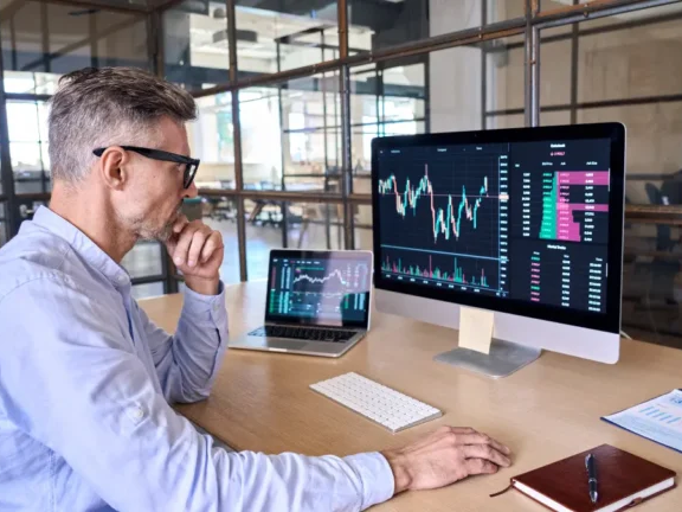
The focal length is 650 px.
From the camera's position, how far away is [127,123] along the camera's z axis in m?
1.07

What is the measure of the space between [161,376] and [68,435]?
553mm

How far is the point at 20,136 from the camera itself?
3.96 m

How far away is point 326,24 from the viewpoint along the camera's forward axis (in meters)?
2.90

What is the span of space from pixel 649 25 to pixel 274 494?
179 centimetres

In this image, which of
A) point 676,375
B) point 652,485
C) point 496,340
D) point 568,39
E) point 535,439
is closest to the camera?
point 652,485

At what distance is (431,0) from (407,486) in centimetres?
187

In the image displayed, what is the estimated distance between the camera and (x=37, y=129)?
13.2 feet

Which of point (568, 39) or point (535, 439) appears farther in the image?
point (568, 39)

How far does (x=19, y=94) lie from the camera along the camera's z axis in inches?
156

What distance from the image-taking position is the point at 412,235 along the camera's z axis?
165 cm

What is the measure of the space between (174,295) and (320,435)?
4.56ft

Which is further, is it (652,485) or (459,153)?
(459,153)

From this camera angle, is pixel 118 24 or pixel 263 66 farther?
pixel 118 24

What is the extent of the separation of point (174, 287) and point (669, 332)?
3280 millimetres

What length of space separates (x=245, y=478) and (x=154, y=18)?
4.03 metres

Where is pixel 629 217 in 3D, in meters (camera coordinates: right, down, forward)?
(0.81, -0.11, 1.80)

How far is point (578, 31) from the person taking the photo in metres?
1.96

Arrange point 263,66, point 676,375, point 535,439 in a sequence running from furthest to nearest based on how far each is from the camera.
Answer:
point 263,66 > point 676,375 > point 535,439

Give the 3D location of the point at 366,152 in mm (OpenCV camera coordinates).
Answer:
(107, -433, 2721)

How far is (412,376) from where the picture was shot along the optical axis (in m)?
1.45

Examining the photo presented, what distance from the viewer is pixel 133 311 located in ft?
4.09

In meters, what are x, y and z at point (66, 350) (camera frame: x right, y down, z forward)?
(-0.36, 0.12, 0.87)
